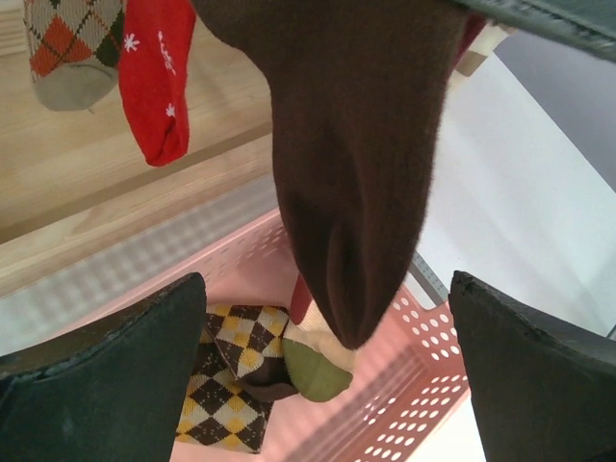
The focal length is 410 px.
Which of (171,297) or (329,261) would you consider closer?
(171,297)

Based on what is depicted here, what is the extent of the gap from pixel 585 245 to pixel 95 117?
608mm

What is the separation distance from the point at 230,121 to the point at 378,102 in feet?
1.215

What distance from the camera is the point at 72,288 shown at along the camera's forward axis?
1.154ft

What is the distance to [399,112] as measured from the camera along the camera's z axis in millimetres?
105

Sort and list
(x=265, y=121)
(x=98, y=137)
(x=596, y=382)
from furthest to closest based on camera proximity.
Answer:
1. (x=265, y=121)
2. (x=98, y=137)
3. (x=596, y=382)

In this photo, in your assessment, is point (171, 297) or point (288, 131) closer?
point (171, 297)

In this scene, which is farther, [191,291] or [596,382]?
[191,291]

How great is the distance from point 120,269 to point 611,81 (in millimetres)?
708

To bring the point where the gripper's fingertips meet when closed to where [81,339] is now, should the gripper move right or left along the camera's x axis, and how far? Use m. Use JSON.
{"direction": "left", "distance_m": 0.055}

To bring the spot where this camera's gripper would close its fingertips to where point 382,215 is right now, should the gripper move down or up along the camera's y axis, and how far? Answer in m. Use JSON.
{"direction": "up", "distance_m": 0.023}

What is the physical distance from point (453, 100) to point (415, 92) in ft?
1.751

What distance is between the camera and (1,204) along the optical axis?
35.8cm

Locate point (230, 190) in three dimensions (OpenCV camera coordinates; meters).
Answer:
(-0.077, -0.041, 0.421)

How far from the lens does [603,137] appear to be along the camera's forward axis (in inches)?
24.93

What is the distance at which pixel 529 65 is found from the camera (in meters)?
0.672

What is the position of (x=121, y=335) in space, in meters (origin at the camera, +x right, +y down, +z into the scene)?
(-0.041, 0.023, 0.093)

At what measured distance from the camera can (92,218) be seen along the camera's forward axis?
1.073ft

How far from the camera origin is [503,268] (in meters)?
0.481

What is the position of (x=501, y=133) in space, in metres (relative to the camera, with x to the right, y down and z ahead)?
(0.280, -0.141, 0.579)

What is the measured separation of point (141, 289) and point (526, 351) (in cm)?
25.6

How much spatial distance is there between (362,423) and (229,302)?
160mm

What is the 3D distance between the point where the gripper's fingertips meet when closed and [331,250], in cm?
1.5

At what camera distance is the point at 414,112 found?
10.2 centimetres

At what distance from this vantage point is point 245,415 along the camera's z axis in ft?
1.031

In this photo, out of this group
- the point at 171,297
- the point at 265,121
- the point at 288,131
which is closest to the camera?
the point at 171,297

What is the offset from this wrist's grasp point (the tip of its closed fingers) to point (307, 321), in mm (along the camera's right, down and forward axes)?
(-7, 55, 185)
